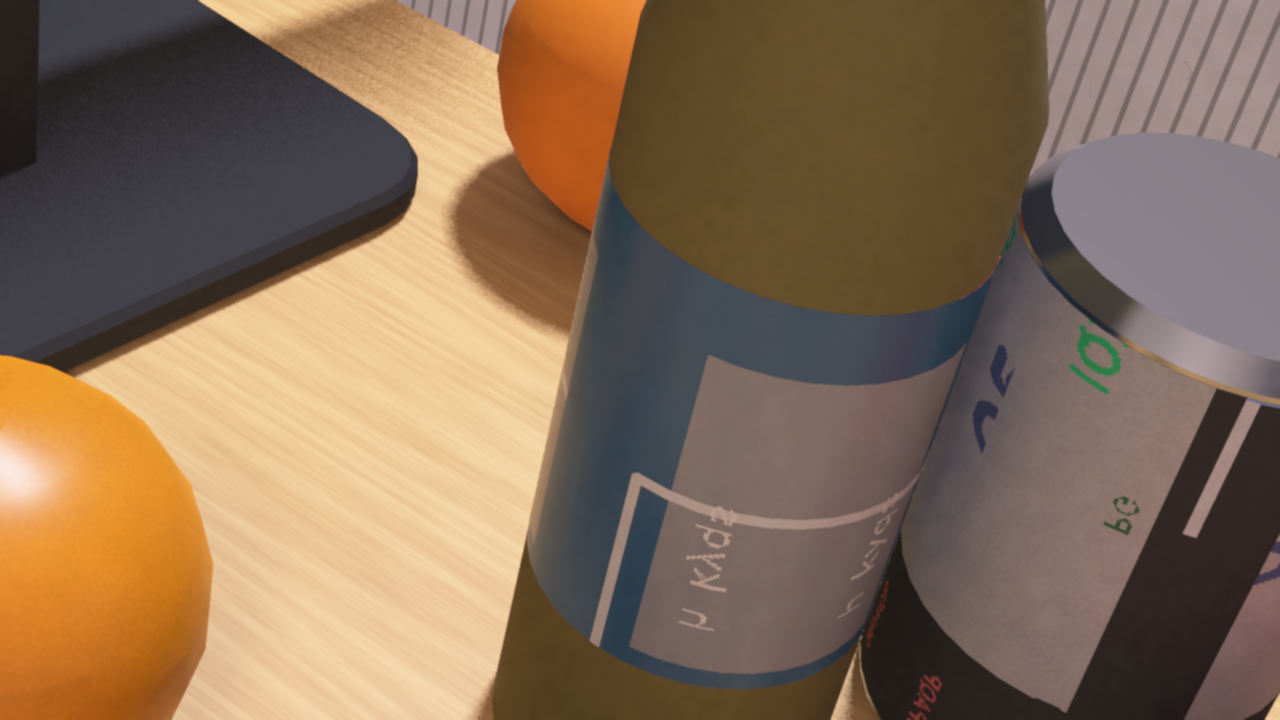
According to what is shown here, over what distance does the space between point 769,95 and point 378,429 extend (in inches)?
6.98

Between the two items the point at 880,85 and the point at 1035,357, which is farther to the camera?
the point at 1035,357

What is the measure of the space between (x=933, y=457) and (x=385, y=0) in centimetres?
26.9

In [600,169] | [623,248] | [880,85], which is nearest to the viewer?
[880,85]

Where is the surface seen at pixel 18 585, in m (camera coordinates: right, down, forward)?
(-0.087, 0.032, 0.286)

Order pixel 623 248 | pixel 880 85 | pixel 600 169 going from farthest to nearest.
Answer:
pixel 600 169 → pixel 623 248 → pixel 880 85

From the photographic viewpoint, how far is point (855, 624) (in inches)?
13.12

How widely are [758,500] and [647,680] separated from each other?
43 millimetres

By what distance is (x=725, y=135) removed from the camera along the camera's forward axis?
0.889ft

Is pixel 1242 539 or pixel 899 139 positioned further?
pixel 1242 539

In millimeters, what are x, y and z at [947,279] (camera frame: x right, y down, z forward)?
(43, -11, 285)

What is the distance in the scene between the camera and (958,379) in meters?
0.352

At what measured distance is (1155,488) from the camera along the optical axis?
31.6 centimetres

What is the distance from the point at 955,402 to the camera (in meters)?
0.351

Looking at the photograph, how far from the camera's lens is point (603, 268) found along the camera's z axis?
30.1cm

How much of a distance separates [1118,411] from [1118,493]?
14 mm

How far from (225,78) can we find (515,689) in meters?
0.210

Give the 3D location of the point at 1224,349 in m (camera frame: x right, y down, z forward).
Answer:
(0.087, -0.002, 0.304)

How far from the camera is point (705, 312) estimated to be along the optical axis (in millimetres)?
286

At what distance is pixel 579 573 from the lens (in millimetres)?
324

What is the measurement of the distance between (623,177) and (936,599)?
108mm

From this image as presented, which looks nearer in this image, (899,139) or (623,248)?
(899,139)

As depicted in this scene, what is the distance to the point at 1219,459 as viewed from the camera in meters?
0.310
